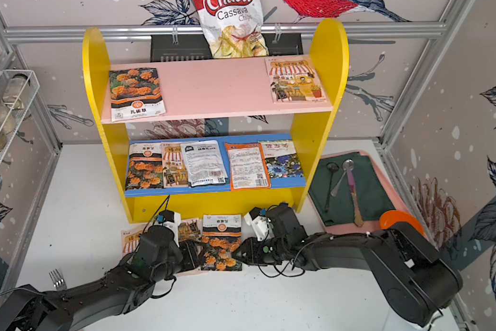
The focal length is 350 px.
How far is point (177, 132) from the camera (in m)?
1.262
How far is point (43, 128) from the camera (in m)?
1.202
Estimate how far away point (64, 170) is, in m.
1.185
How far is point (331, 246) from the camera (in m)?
0.644
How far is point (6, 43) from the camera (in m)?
0.951
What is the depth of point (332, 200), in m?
1.062
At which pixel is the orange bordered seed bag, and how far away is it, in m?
(246, 162), 0.981 m
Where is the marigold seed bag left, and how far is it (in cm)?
(136, 92), 77.2 cm
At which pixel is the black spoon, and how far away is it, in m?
(332, 167), 1.142 m
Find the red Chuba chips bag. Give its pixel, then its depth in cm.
(228, 2), 83.4 cm
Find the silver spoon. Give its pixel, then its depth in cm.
(348, 164), 113.9 cm
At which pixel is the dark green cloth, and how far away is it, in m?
(330, 185), 1.103 m
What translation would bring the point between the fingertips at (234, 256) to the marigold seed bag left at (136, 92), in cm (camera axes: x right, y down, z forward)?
-23.5, -40.6, -16.9
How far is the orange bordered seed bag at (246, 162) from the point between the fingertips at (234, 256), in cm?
26.0
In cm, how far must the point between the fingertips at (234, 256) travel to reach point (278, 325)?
19.8
